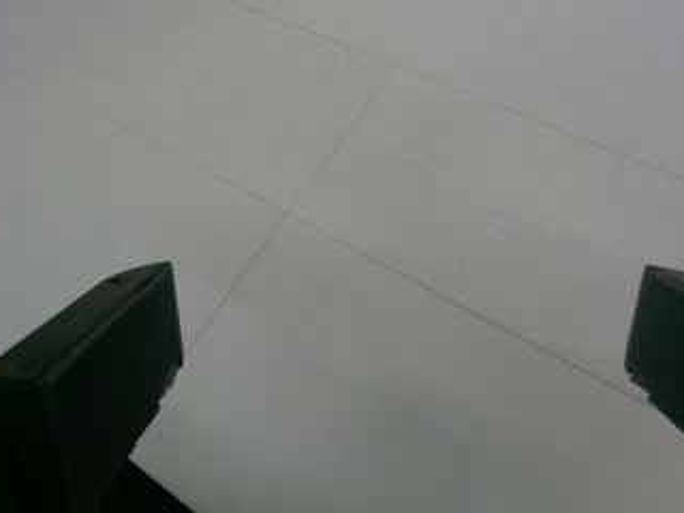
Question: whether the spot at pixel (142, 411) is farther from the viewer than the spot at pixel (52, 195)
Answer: no

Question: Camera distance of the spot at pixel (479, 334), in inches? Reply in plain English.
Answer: It's roughly 6.7 in from the lens.

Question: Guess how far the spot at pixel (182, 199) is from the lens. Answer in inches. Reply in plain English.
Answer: Estimated at 8.1 in.

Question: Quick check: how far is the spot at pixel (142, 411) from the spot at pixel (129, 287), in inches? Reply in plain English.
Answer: approx 0.8 in

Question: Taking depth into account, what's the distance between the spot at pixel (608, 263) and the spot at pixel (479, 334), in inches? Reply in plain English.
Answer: It comes to 2.3 in.

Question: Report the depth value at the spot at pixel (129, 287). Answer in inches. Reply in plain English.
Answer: Somewhere near 3.3 in.

